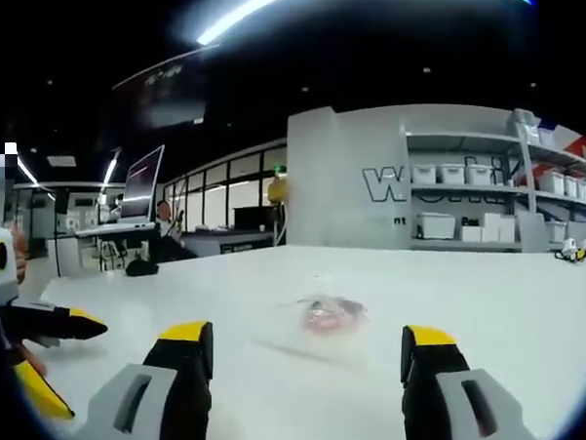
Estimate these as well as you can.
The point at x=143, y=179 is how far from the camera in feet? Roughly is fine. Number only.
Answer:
2
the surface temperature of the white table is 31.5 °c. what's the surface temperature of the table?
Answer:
the table's surface is at 31.5 °c.
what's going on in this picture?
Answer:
a gripper with yellow-tipped black fingers is held over a white table with a small clear and pinkish item on it, in a workspace with shelves of white bins behind.
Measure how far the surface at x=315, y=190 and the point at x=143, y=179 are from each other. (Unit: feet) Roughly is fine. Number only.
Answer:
8
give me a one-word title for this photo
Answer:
workshop
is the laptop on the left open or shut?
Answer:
the laptop is open.
